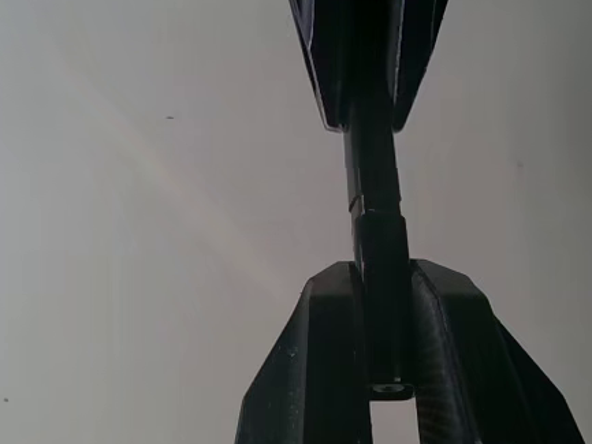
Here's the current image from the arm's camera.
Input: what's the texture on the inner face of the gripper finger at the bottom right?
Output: fine ridges
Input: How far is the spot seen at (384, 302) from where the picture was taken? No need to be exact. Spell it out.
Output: nine centimetres
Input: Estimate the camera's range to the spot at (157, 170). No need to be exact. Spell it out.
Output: twenty centimetres
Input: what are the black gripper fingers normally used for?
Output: they're used for grasping and holding things.
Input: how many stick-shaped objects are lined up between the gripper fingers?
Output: there's just one.
